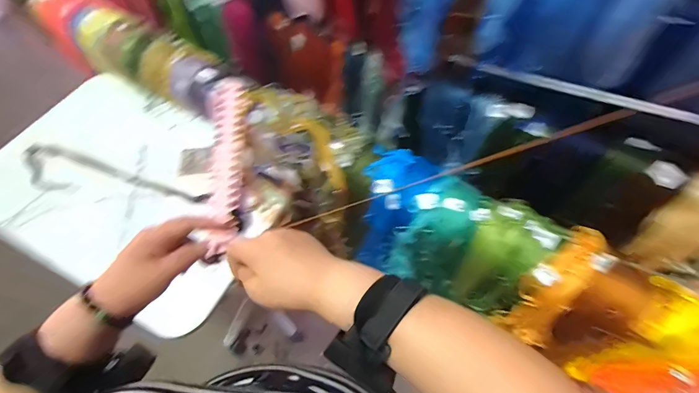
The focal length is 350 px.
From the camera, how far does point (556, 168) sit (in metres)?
0.522

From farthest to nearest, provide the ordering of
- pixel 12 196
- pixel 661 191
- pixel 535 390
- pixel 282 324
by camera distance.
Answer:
pixel 282 324 > pixel 12 196 > pixel 661 191 > pixel 535 390

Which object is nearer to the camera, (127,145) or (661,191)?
(661,191)

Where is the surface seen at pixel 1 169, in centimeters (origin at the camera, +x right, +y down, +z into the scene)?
(-72.2, -5.6, 72.4)

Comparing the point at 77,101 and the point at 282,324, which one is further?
the point at 282,324

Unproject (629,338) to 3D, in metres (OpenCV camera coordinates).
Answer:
(0.337, 0.171, 0.421)

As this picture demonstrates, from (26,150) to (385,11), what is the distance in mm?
770

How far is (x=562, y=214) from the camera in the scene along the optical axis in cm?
53.5

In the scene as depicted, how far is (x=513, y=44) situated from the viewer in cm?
42.5

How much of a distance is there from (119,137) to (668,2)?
97.6 cm

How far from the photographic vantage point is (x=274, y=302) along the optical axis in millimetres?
315

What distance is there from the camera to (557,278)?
423 millimetres

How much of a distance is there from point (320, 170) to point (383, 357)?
33.0cm

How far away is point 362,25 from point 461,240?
35.4cm

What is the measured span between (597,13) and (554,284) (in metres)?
0.303

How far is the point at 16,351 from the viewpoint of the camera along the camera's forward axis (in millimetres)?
321

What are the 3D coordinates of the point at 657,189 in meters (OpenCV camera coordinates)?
(0.421, -0.010, 0.476)

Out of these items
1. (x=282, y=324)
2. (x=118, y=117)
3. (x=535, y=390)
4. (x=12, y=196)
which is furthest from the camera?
(x=282, y=324)

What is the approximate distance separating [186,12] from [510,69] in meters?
0.698

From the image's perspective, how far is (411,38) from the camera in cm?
48.5

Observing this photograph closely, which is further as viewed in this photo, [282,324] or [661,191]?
[282,324]

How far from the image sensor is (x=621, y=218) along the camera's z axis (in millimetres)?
514

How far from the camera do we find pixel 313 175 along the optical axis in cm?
57.3
